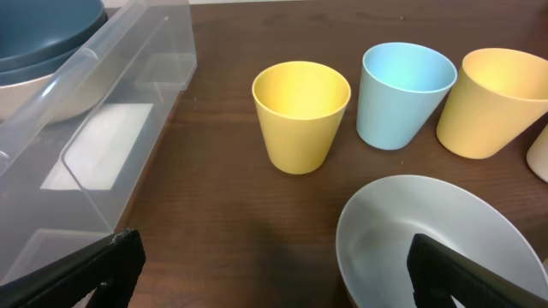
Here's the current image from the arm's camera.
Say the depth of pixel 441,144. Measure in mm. Measured from the camera, pixel 441,144 is 280 millimetres away.
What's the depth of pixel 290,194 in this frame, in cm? The depth of pixel 290,194 is 24.6 centimetres.
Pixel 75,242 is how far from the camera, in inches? In camera coordinates, pixel 75,242 has a depth of 7.1 inches.
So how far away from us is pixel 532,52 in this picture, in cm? Measured from the camera, pixel 532,52 is 39.0 centimetres away.
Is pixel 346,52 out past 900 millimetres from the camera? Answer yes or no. No
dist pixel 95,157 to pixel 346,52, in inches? From pixel 95,157 to pixel 346,52 it is 13.7 inches.
